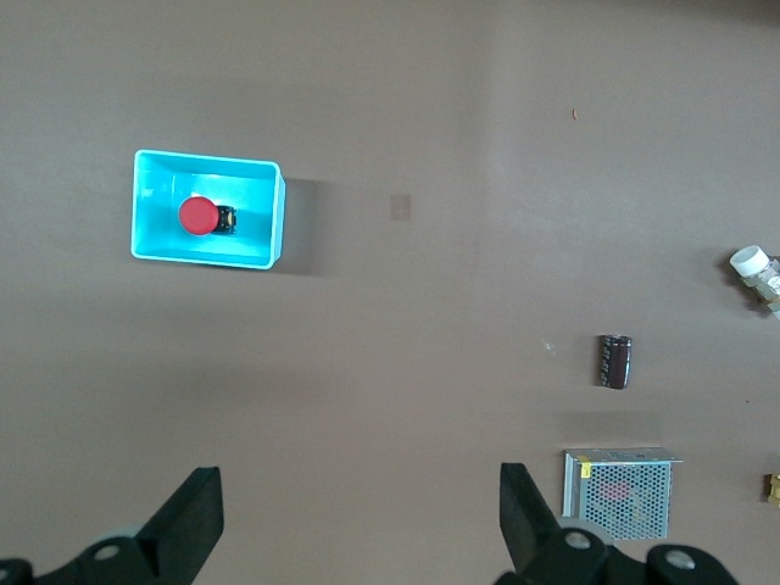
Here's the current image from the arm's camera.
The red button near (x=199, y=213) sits 0.38 meters from the gripper's fingertips.
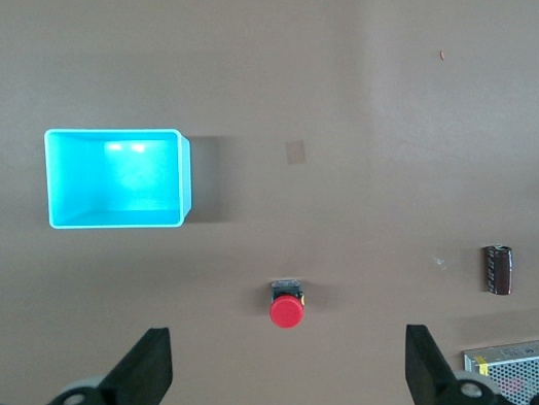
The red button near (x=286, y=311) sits 0.31 meters from the gripper's fingertips.
